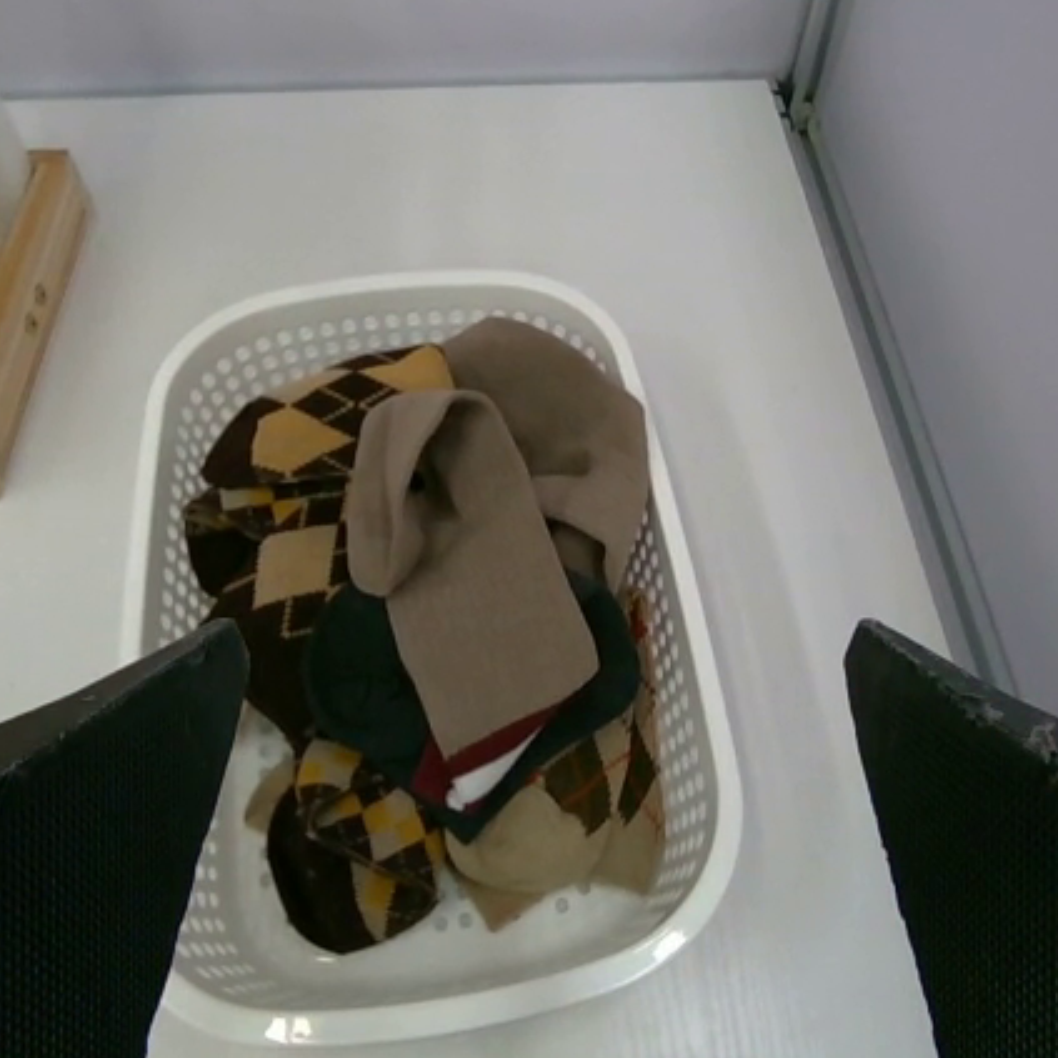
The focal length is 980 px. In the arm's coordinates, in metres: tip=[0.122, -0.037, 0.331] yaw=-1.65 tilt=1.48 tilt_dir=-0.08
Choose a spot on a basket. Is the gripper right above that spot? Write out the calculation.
Basket: pixel (456, 966)
Going straight down, the gripper lands at: (532, 977)
Gap right in the picture ≈ -0.032 m
Gap up in the picture ≈ 0.004 m
Picture right, in the arm's axes = (cos(yaw), sin(yaw)) = (cos(-1.65), sin(-1.65)) = (-0.079, -0.997)
Picture up, in the arm's axes = (-sin(yaw), cos(yaw)) = (0.997, -0.079)
Move = gap right × picture right + gap up × picture up = -0.032 × (-0.079, -0.997) + 0.004 × (0.997, -0.079) = (0.007, 0.032) m
Target = tip + move = (0.122, -0.037) + (0.007, 0.032) = (0.129, -0.005) m
Distance to move = √(0.007² + 0.032²) = 0.033 m
Lined up (within 0.02 m)? 0.033 ≥ 0.02, so no
